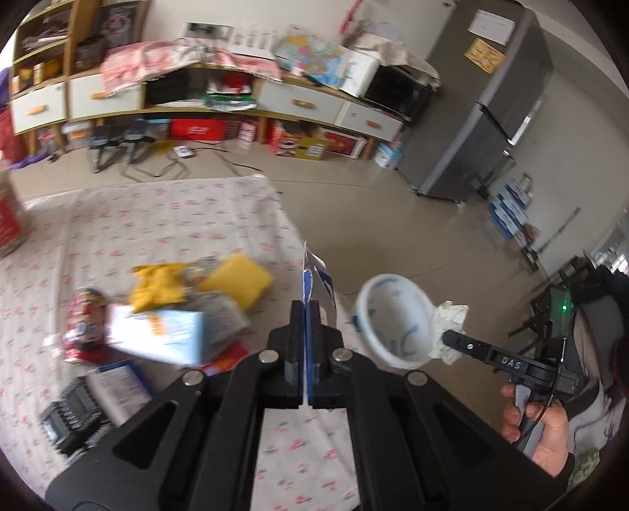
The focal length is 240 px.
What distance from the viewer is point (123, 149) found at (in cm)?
81.7

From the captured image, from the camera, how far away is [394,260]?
998 mm

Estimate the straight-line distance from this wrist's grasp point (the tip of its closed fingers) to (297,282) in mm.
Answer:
218

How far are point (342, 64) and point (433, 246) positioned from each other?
1.173 m

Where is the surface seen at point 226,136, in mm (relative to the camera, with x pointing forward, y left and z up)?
(1153, 416, 596)

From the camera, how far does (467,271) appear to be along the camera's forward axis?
1.203 meters

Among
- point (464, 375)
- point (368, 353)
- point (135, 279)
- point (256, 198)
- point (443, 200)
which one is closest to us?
point (135, 279)

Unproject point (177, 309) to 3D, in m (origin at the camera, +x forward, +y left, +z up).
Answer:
(0.195, 0.116, -0.057)

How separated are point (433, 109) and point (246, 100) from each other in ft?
4.041

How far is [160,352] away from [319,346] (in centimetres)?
16.7

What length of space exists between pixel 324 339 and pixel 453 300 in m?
1.167

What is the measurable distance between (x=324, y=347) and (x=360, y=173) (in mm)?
1472

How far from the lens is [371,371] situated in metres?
0.068

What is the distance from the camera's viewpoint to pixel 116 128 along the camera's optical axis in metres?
0.753

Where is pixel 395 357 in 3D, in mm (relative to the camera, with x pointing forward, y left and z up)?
(327, -140, -170)

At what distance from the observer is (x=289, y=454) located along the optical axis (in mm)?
188

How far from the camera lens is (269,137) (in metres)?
1.231

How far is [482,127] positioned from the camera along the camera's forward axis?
3.695 ft

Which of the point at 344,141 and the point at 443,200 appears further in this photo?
the point at 443,200

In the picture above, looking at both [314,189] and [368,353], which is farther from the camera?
[314,189]

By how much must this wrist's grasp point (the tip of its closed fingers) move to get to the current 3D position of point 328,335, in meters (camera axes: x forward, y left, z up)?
(-0.039, -0.010, 0.000)

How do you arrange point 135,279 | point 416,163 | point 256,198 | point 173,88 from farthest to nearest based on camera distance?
point 416,163, point 173,88, point 256,198, point 135,279

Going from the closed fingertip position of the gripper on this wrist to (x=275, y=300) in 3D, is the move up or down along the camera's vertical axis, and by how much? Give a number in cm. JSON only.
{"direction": "down", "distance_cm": 3.6}

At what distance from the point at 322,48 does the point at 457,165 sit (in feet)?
3.850

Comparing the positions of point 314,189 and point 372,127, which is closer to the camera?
point 314,189

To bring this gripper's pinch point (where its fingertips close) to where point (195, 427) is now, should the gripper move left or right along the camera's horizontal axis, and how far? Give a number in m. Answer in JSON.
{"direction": "left", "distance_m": 0.029}

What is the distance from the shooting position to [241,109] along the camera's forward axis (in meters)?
0.949
